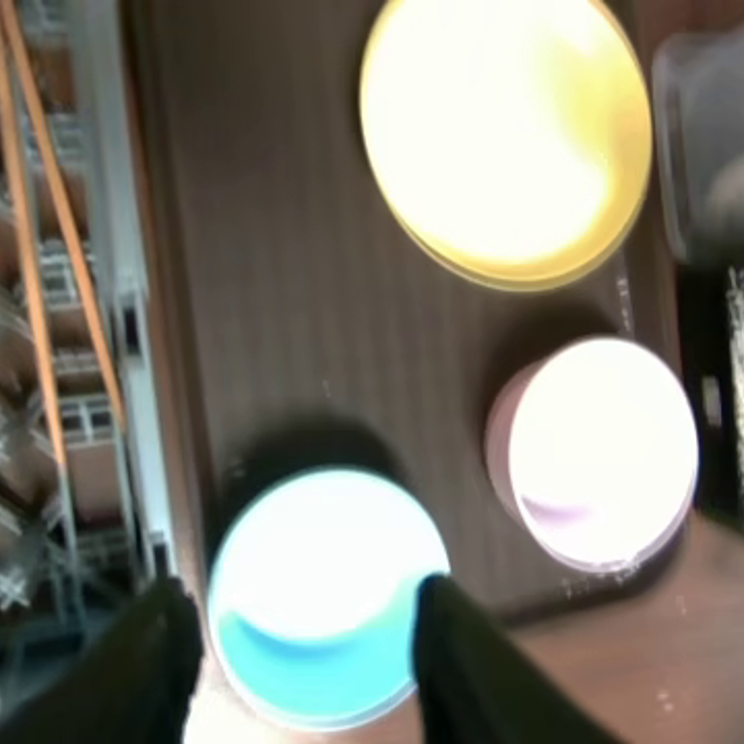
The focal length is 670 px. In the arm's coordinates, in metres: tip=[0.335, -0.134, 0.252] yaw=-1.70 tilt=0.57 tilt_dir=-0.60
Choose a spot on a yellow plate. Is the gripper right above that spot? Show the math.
Yellow plate: at (503, 94)
Spot straight below the gripper: (171, 481)
Offset right in the image ≈ 0.195 m
Offset up in the image ≈ 0.208 m
Image right, in the arm's axes = (cos(yaw), sin(yaw)) = (cos(-1.70), sin(-1.70)) = (-0.129, -0.992)
Image up, in the arm's axes = (-sin(yaw), cos(yaw)) = (0.992, -0.129)
Move = offset right × image right + offset up × image up = 0.195 × (-0.129, -0.992) + 0.208 × (0.992, -0.129) = (0.181, -0.220) m
New position = tip + move = (0.335, -0.134) + (0.181, -0.220) = (0.516, -0.354) m
Distance to move = √(0.181² + (-0.220)²) = 0.285 m
Lined up (within 0.02 m)? 0.285 ≥ 0.02, so no
